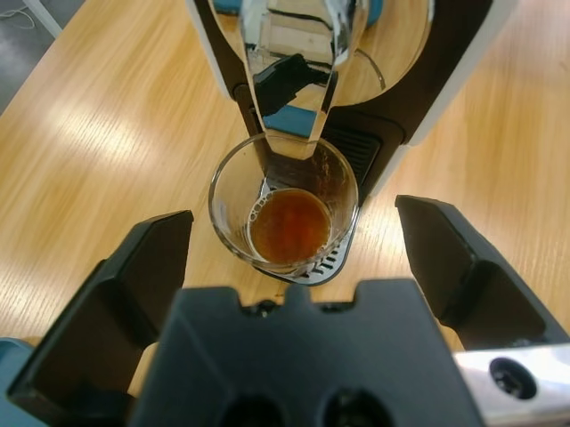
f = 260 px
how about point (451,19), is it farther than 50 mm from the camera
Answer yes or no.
yes
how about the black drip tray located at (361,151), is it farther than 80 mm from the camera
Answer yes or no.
yes
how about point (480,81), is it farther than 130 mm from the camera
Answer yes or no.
yes
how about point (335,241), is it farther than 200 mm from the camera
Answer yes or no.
no
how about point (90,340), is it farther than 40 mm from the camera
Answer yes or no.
yes
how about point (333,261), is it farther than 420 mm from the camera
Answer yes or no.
no
